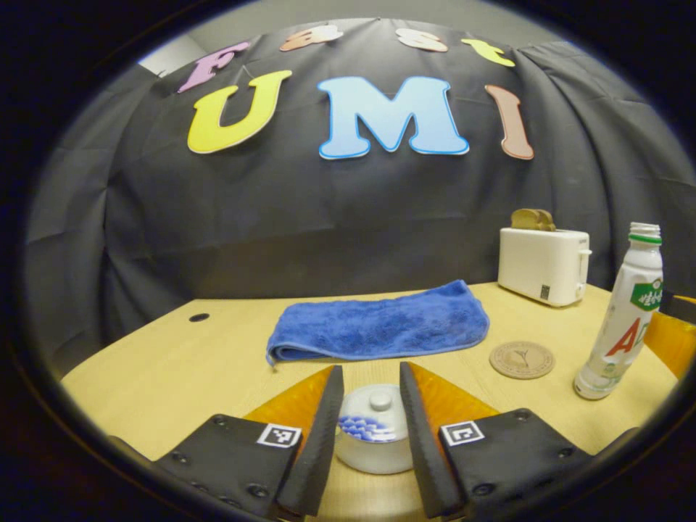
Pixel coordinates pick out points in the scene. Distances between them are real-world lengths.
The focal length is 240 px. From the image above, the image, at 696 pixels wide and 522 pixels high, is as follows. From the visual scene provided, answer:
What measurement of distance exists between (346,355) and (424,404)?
251 millimetres

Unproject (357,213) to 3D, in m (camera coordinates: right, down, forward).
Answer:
(0.023, -0.136, 0.581)

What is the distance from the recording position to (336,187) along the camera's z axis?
571mm

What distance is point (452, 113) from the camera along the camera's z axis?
49.6cm

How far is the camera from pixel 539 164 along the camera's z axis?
1.638ft

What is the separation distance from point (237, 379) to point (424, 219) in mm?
562

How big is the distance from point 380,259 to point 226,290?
0.48 m

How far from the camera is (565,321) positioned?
0.880ft

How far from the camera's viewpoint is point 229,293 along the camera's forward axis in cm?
66.9

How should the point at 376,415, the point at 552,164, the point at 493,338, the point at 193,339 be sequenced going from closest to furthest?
the point at 376,415
the point at 493,338
the point at 193,339
the point at 552,164

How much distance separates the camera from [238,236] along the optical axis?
0.61 metres

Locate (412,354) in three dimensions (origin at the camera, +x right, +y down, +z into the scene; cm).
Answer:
(8.9, 15.0, 29.9)

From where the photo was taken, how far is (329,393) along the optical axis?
100mm

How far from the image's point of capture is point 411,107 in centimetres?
50.4

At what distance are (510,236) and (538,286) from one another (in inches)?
6.43

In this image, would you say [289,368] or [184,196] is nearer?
[289,368]

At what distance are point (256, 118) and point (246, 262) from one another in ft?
1.59

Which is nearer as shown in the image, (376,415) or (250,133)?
(376,415)

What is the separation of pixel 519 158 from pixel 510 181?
11.0cm

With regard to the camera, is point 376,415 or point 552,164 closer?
point 376,415

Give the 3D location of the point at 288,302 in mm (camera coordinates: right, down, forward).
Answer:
(-166, 128, 623)

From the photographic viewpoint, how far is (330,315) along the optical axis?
1.375ft

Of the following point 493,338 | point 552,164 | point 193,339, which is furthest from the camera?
point 552,164
